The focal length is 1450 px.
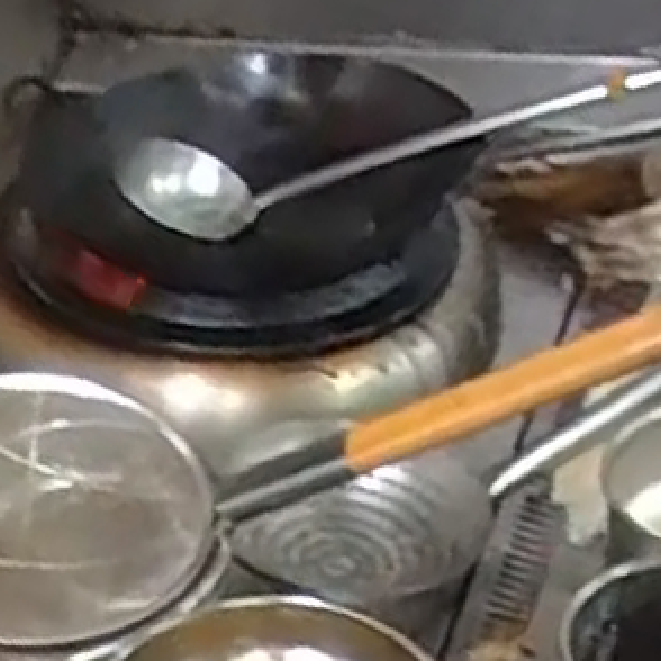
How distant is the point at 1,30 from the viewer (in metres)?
1.848

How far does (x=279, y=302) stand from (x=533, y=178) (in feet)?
1.365

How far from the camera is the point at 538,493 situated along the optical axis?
1.244 meters

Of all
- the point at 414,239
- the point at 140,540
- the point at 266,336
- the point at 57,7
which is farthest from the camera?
the point at 57,7

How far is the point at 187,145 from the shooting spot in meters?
1.463

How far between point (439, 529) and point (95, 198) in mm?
427

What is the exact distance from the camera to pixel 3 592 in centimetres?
95.1

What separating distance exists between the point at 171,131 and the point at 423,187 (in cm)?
27.0

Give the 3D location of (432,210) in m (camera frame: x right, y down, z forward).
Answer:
(0.099, -0.116, 1.434)

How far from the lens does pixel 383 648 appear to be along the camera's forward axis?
35.43 inches

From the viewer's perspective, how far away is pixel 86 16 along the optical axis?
1.935 metres

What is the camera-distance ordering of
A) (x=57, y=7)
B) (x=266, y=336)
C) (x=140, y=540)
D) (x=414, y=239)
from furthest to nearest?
1. (x=57, y=7)
2. (x=414, y=239)
3. (x=266, y=336)
4. (x=140, y=540)

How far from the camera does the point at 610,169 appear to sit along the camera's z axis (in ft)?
5.029

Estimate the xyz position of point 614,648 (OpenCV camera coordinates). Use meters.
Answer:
(0.181, 0.203, 0.924)

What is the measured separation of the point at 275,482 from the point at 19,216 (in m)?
0.494

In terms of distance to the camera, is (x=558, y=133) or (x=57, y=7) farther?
(x=57, y=7)

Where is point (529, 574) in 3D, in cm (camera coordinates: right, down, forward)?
(16.8, 20.7, 122.9)

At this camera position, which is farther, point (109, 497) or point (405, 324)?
point (405, 324)

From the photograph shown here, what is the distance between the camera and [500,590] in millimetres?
1233

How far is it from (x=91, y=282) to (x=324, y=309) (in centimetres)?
21.6

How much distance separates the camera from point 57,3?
190.9cm

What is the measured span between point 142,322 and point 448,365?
28.5 centimetres
